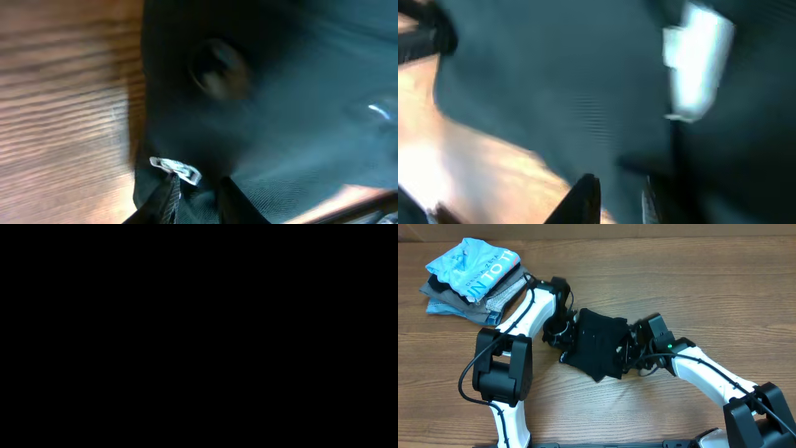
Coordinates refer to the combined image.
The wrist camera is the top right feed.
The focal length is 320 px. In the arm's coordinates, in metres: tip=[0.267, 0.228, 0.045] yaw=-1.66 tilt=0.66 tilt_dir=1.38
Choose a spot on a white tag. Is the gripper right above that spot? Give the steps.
White tag: pixel (697, 61)
Where the gripper would land: (690, 128)
Gap right in the picture ≈ 0.001 m
Gap up in the picture ≈ 0.029 m
Picture right, in the arm's axes = (cos(yaw), sin(yaw)) = (cos(-1.66), sin(-1.66)) = (-0.089, -0.996)
Picture up, in the arm's axes = (-sin(yaw), cos(yaw)) = (0.996, -0.089)
Move = gap right · picture right + gap up · picture up = 0.001 · (-0.089, -0.996) + 0.029 · (0.996, -0.089) = (0.029, -0.004) m
Target = tip + move = (0.267, 0.228) + (0.029, -0.004) = (0.296, 0.224) m
Length of the move = √(0.029² + (-0.004)²) = 0.029 m
Lined up (within 0.02 m)? 0.029 ≥ 0.02, so no
